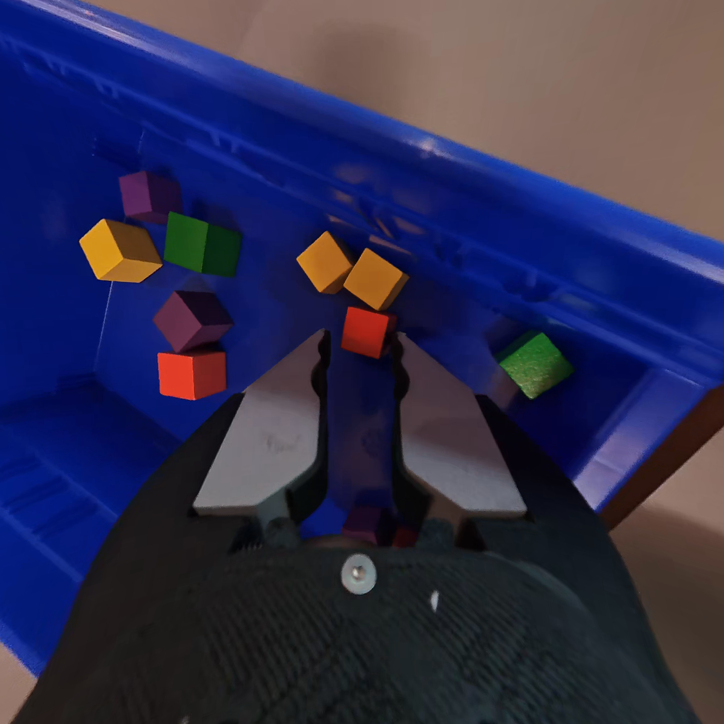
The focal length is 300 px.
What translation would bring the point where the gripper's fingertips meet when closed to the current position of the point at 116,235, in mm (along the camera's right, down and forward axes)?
(-137, -56, 17)

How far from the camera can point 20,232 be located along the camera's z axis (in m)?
0.157

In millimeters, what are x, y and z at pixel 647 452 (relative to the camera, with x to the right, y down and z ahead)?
(86, 27, 91)

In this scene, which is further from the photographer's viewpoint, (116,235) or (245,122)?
(116,235)

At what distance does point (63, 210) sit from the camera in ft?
0.546

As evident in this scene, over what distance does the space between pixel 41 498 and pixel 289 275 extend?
0.180m

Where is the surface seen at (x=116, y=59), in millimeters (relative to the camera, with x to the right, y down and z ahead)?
(-57, -70, 70)

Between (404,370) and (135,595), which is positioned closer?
(135,595)

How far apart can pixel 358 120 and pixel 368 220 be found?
44 millimetres

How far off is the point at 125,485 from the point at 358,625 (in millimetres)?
206

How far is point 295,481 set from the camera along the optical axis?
68 millimetres

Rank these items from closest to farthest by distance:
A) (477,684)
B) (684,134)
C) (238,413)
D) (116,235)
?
(477,684), (238,413), (684,134), (116,235)

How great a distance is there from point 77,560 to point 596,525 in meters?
0.216

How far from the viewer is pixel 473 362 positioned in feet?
0.484

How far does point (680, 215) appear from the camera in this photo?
118mm

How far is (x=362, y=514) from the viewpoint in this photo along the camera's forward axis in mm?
173

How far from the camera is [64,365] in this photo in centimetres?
20.7

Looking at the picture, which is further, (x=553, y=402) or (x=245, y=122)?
(x=553, y=402)

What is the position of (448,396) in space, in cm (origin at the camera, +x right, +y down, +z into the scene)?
(2.7, 1.1, 9.3)

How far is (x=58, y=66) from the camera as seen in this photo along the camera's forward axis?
0.100 metres

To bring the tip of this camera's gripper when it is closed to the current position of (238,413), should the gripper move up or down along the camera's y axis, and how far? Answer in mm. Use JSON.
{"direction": "down", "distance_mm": 29}

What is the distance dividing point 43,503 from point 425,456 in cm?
21.2

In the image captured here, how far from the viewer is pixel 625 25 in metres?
0.113

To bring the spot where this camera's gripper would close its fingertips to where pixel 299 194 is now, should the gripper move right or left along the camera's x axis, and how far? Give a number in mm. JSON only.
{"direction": "left", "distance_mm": 22}

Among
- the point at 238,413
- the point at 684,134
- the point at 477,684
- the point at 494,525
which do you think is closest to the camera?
the point at 477,684

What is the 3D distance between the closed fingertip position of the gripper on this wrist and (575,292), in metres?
0.097
